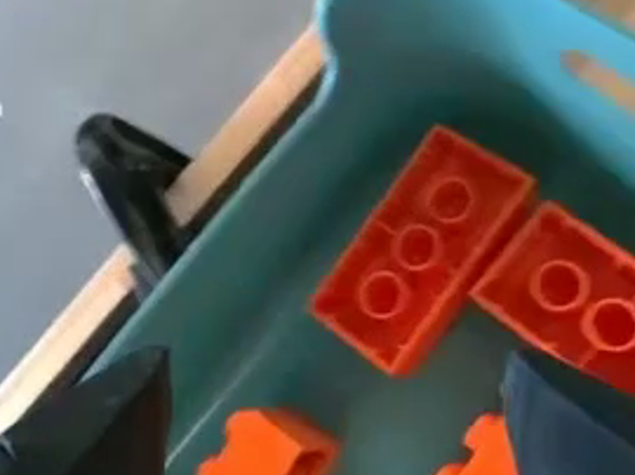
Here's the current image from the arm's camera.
The camera depth at the orange oblong block near column 389, row 297 is 21.6 centimetres.
The width of the orange oblong block near column 389, row 297 is 3.5 centimetres.
The real-world length of the orange oblong block near column 389, row 297 comes to approximately 6.5 centimetres.
